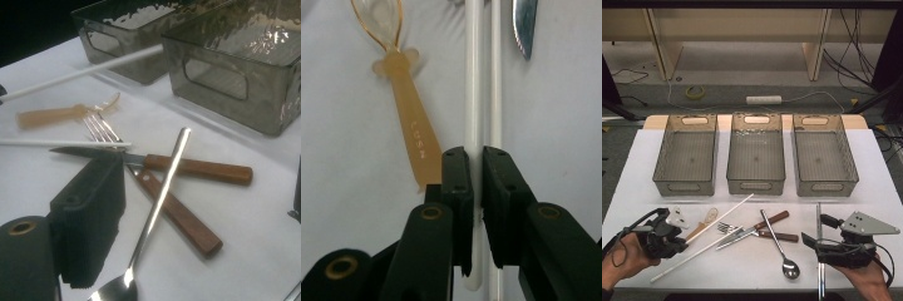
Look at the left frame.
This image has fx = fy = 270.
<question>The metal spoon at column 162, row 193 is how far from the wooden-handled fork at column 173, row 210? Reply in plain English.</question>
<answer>Roughly 0.018 meters in a straight line.</answer>
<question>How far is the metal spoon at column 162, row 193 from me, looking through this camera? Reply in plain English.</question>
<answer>It's roughly 0.221 meters from the lens.</answer>
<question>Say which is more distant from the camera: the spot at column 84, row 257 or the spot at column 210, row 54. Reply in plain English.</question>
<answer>It would be the spot at column 210, row 54.</answer>
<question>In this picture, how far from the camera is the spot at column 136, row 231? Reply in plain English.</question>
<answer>Approximately 0.215 meters.</answer>
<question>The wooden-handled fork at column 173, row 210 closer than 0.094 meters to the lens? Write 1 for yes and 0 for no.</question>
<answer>0</answer>
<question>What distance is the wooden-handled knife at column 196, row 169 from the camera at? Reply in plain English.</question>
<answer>Maybe 0.235 meters.</answer>
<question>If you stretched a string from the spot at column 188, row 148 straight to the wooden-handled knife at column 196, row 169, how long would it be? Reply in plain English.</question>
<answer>Best guess: 0.039 meters.</answer>
